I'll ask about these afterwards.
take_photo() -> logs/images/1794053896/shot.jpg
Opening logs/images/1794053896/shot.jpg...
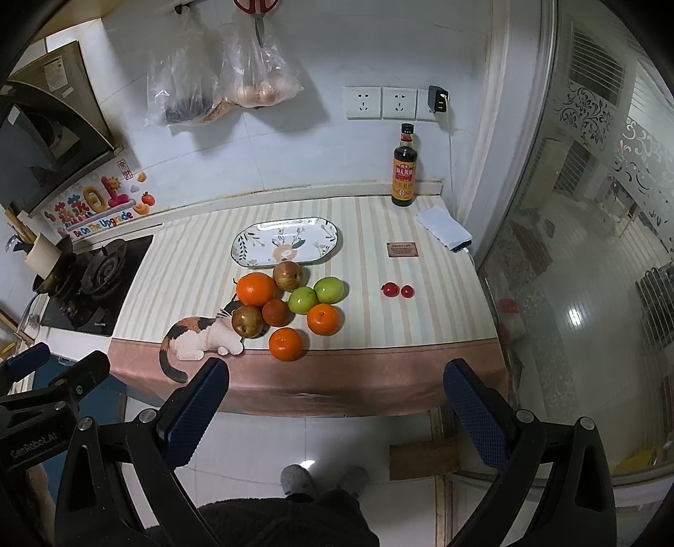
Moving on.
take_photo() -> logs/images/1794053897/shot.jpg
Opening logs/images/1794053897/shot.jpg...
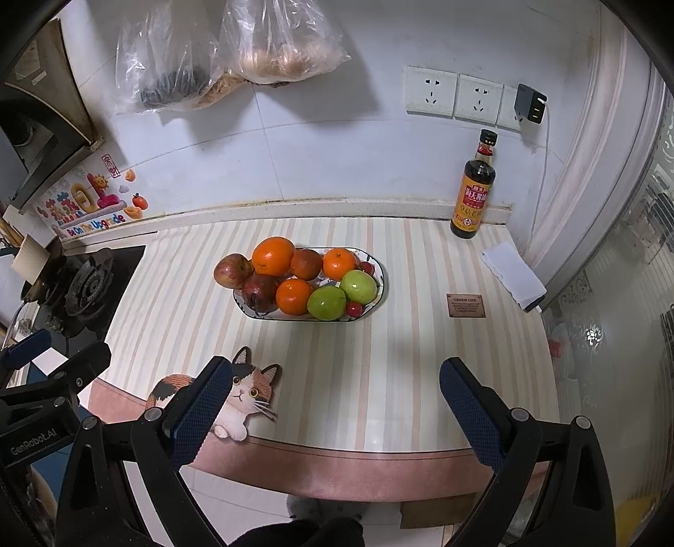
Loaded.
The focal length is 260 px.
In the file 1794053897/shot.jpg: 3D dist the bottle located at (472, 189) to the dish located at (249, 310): 18.4 inches
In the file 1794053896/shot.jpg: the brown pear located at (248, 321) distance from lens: 18.9 inches
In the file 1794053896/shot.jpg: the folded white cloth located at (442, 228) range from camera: 25.0 inches
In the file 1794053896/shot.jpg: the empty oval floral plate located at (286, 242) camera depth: 25.8 inches
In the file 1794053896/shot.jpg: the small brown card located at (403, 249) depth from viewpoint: 24.5 inches
